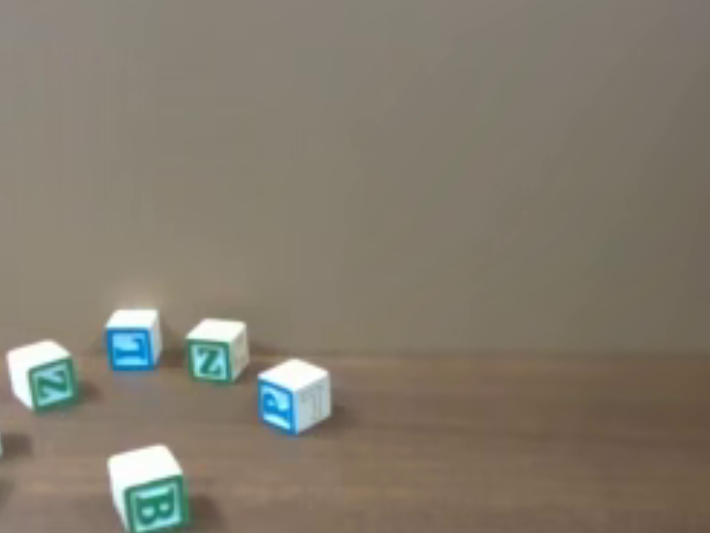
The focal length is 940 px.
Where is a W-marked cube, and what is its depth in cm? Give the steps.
Location: (297, 383)
Endpoints: (294, 360), (294, 433)
Size in the image = 433 − 360 = 73 px
True size ≈ 4.1 cm
Depth = focal length × true size / size in the image = 940 × 4.1 / 73 = 52.8 cm
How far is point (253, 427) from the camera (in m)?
0.55
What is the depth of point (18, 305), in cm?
64.1
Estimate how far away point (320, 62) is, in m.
0.56
